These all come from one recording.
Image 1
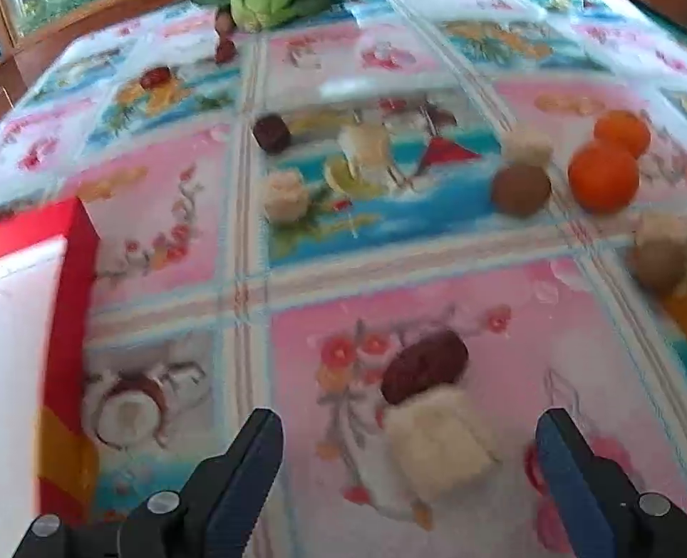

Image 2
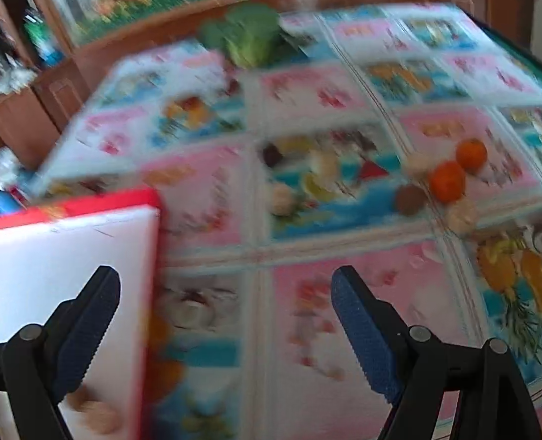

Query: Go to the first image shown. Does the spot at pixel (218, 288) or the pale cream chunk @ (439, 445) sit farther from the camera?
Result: spot at pixel (218, 288)
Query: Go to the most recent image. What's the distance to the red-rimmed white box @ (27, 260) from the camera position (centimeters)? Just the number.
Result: 23.8
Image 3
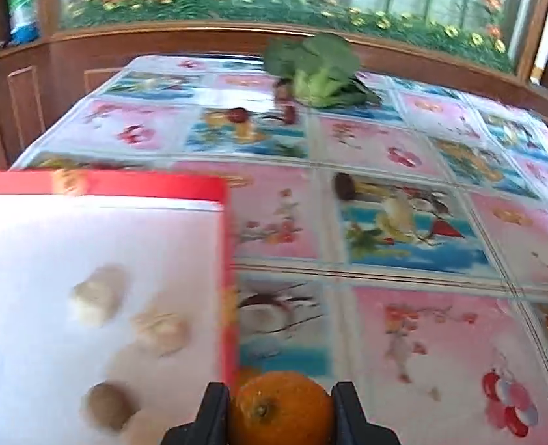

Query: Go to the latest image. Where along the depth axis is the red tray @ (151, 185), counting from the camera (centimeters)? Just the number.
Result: 28.6
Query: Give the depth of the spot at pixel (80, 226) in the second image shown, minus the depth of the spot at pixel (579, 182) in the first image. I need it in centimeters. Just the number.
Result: 9.4
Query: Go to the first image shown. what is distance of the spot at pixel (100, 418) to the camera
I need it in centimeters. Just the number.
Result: 14.1
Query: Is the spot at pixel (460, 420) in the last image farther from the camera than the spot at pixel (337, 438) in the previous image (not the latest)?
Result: Yes
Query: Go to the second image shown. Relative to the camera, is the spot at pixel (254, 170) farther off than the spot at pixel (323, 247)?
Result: Yes
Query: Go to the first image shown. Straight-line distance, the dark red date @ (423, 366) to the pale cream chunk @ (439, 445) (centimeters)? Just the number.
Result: 2.5
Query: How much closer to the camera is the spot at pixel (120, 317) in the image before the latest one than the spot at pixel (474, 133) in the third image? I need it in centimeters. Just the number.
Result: 35.5
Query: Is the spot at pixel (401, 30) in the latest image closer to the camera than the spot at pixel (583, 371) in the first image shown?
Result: No
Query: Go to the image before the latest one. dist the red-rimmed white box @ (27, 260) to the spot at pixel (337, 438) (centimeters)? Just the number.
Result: 30.9
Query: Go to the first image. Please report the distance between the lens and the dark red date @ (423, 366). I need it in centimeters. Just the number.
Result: 12.8
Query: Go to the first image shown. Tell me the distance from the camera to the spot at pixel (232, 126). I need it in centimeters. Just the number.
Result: 25.2
